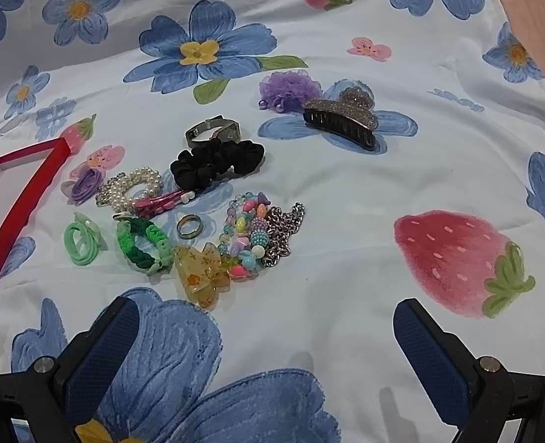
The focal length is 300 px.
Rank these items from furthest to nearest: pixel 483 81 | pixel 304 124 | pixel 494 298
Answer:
pixel 483 81 → pixel 304 124 → pixel 494 298

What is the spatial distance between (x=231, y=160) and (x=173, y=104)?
0.637ft

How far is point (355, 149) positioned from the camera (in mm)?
291

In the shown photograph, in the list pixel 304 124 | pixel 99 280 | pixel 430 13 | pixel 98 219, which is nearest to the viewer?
pixel 99 280

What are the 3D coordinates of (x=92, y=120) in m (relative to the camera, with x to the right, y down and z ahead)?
(-0.292, -0.162, 0.413)

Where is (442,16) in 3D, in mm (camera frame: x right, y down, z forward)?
(329, -385, 414)

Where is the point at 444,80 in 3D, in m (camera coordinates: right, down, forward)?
(0.297, -0.237, 0.418)

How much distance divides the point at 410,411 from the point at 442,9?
63.3 centimetres

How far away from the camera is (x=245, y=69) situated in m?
0.452

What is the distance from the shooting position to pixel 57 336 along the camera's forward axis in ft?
0.584

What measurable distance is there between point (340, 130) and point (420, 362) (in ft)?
0.896

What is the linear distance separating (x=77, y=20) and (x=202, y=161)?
1.656 feet

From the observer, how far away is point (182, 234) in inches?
9.93

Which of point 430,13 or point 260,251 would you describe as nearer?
point 260,251

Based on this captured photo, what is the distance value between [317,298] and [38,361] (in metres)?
0.164

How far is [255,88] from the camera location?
410mm

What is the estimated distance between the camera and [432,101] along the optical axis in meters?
0.347

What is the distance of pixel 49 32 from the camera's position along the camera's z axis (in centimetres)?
42.3

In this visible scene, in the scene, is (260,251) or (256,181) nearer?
(260,251)

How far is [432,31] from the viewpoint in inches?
16.98

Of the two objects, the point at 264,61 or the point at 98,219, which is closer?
the point at 98,219

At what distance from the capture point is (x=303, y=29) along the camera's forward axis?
50.0cm

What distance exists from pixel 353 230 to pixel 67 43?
2.192 feet
